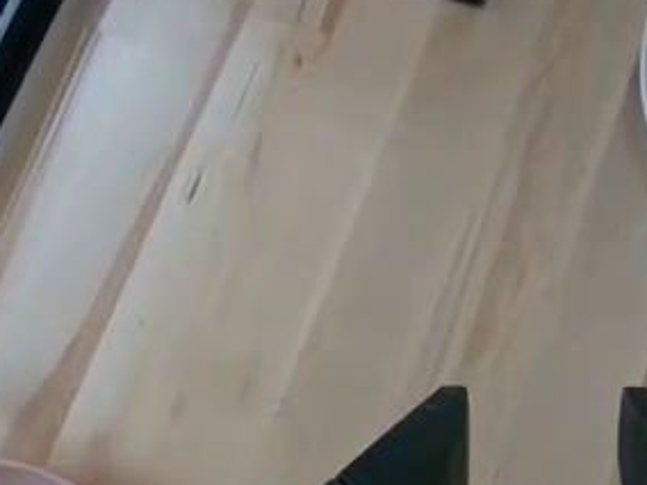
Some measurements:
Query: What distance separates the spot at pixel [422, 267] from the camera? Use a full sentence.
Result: The spot at pixel [422, 267] is at a depth of 30.7 centimeters.
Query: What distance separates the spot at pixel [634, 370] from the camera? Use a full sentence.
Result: The spot at pixel [634, 370] is at a depth of 26.7 centimeters.
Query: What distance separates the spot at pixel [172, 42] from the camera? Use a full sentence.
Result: The spot at pixel [172, 42] is at a depth of 37.8 centimeters.
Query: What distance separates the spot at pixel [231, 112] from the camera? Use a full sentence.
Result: The spot at pixel [231, 112] is at a depth of 35.7 centimeters.
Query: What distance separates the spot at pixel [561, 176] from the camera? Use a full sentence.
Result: The spot at pixel [561, 176] is at a depth of 29.7 centimeters.
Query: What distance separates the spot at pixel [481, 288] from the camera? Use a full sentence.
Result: The spot at pixel [481, 288] is at a depth of 29.6 centimeters.
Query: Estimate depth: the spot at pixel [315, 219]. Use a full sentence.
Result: The camera is separated from the spot at pixel [315, 219] by 32.9 centimeters.
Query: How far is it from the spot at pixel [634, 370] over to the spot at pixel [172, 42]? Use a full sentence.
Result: Measured point to point, the spot at pixel [634, 370] and the spot at pixel [172, 42] are 26.1 centimeters apart.
